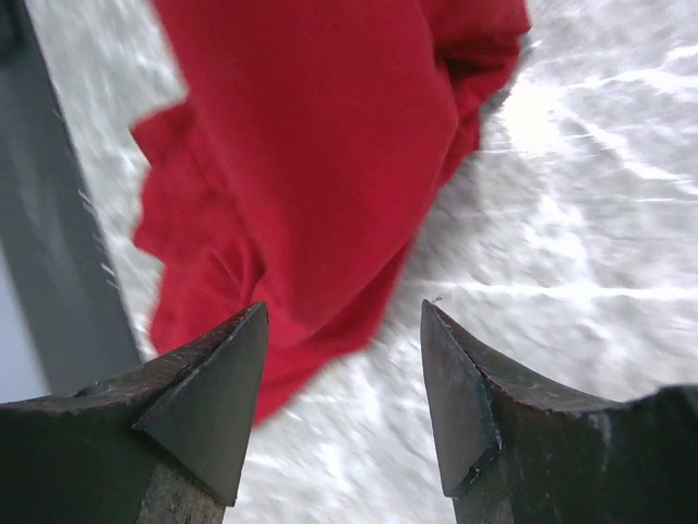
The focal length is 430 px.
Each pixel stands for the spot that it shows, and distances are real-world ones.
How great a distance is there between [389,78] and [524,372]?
12.0 centimetres

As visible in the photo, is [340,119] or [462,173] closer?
[340,119]

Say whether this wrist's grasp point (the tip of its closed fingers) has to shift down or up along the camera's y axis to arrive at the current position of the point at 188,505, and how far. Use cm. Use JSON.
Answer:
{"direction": "down", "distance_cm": 2.9}

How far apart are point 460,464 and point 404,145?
4.85 inches

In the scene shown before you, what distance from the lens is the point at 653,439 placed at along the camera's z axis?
1.41 inches

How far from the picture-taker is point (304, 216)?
0.568 feet

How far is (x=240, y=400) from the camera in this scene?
11.5 cm

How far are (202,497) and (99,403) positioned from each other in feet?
0.129

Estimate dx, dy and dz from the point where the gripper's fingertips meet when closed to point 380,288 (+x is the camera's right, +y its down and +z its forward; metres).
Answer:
(0.018, -0.002, 0.094)

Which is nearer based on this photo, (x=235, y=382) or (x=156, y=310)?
(x=235, y=382)

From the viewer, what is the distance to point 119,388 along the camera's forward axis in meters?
0.077

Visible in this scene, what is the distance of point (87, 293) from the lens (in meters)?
0.351

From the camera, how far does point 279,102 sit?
15.2 cm

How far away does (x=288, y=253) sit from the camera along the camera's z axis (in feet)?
0.580

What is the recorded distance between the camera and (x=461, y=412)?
0.290 ft

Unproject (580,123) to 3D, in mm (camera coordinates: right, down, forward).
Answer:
(114, -69, 217)

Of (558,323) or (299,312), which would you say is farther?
(558,323)

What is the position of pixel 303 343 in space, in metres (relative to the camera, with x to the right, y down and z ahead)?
(-0.032, 0.049, 0.254)

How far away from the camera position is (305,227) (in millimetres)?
175

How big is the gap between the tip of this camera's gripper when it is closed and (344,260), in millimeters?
44

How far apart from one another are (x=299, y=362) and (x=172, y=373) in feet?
0.596

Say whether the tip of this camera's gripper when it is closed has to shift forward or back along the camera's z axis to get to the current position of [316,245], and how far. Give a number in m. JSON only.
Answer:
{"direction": "forward", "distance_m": 0.031}

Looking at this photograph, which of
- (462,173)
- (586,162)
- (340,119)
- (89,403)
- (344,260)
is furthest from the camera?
(462,173)

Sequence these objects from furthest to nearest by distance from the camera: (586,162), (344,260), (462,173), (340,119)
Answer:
(462,173) > (586,162) > (344,260) > (340,119)

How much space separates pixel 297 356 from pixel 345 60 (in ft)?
0.563

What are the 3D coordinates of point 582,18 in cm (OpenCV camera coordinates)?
(11.3, -12.2, 21.3)

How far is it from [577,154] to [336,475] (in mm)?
241
